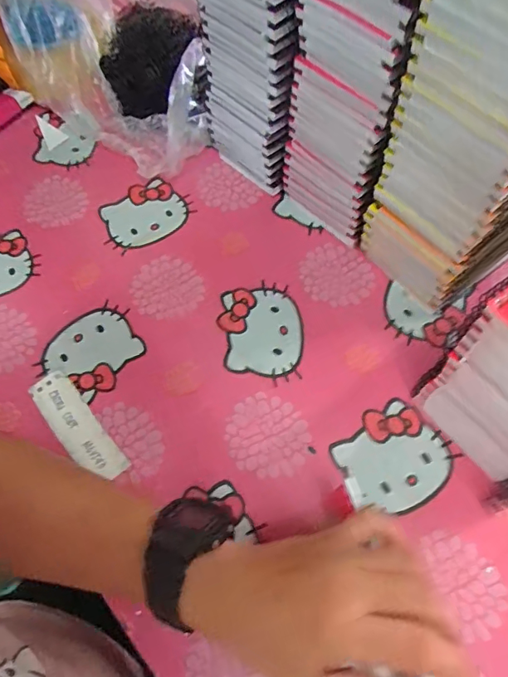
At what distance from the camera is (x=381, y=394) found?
1.264 feet

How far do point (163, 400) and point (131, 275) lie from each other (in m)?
0.12

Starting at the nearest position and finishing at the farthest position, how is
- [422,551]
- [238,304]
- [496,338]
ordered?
[496,338] < [422,551] < [238,304]

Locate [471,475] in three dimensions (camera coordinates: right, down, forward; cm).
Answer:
(15.9, 10.0, 35.5)

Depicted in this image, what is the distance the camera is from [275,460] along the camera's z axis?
36.8 cm

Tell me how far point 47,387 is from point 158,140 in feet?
0.87

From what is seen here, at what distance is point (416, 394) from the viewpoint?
1.204 ft

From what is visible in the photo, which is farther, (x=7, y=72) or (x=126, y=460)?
(x=7, y=72)

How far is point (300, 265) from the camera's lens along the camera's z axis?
1.458 feet

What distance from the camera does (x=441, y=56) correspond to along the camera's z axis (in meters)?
0.28

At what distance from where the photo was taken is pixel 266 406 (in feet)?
1.27

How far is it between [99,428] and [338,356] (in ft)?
0.66

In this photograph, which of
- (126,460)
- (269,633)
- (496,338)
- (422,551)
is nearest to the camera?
(269,633)

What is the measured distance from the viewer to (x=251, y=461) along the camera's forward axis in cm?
36.8

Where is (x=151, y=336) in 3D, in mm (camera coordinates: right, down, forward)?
(-89, -2, 423)

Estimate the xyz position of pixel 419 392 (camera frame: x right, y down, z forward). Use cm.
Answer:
(12.3, 4.0, 36.2)

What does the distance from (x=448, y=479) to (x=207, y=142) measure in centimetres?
38.5

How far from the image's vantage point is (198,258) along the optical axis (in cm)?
45.2

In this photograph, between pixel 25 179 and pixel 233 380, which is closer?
pixel 233 380

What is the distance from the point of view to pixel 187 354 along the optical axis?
411mm

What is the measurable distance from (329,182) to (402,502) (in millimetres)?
267

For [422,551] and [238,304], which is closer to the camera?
[422,551]

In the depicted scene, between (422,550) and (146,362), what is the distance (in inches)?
9.97
